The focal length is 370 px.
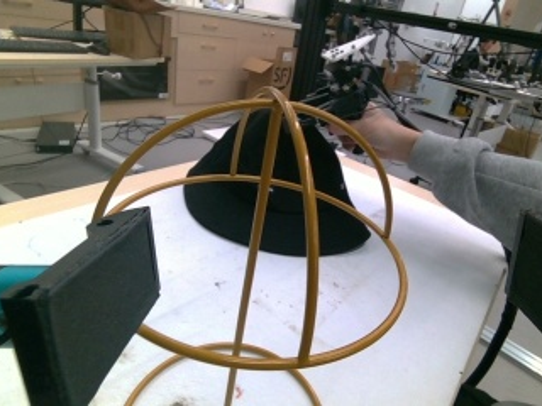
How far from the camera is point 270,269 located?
467 mm

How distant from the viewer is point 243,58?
10.980 ft

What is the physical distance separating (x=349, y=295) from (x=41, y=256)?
1.180 feet

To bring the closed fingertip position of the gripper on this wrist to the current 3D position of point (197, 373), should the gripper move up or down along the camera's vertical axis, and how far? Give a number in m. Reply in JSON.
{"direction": "down", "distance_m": 0.141}

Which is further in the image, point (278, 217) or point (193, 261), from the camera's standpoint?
point (278, 217)

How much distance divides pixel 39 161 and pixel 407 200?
2.01 meters

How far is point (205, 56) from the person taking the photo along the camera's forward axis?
120.47 inches

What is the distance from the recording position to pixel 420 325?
414 millimetres

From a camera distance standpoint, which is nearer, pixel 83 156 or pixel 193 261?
pixel 193 261

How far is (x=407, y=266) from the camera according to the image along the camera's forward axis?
0.52 m

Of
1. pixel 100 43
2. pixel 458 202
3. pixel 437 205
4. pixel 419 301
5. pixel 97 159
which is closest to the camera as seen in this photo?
pixel 419 301

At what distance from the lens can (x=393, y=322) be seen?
159 millimetres

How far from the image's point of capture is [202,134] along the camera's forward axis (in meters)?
2.80

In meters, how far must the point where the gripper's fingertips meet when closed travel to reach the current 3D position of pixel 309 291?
0.03

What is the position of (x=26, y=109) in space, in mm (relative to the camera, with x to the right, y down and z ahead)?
(-1158, -446, 1812)

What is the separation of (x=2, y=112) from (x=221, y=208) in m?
1.67

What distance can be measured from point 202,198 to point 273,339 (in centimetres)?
28.9

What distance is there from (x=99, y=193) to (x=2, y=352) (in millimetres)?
320

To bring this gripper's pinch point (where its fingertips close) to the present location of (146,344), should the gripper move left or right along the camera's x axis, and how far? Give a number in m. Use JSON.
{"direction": "left", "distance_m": 0.131}

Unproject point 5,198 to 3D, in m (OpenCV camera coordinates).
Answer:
(-1.063, -0.017, 1.541)

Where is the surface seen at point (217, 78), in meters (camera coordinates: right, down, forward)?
(-0.461, -1.087, 3.244)

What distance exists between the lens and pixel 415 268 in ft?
1.70

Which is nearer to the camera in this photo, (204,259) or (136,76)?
(204,259)

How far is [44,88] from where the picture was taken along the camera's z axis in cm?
185.1

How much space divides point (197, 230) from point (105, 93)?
2554 millimetres

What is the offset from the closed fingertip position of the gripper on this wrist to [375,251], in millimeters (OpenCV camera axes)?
(139, 65, 427)

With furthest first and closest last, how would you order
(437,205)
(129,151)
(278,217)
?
(129,151) > (437,205) > (278,217)
